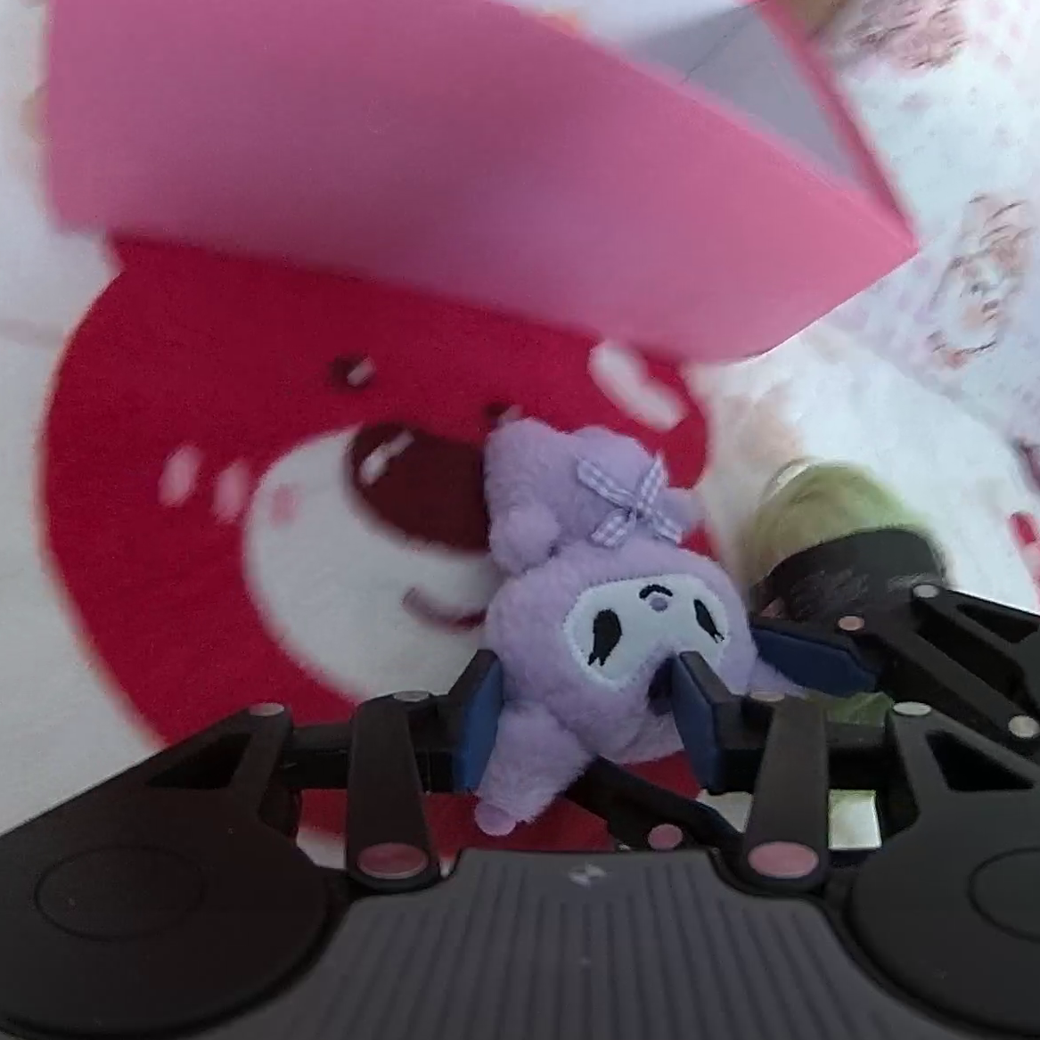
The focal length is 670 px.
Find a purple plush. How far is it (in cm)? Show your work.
Position in the image: (559, 487)
Edge pixels: (486, 503), (664, 469)
Apparent size = √((664 − 486)² + (503 − 469)²) = 181 px
True size ≈ 5.0 cm
Depth = focal length × true size ÷ apparent size = 670 × 5.0 ÷ 181 = 18.5 cm
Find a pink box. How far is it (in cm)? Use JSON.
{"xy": [628, 153], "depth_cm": 16.7}
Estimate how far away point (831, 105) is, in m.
0.251
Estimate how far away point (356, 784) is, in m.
0.075
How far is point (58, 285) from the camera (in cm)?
14.0
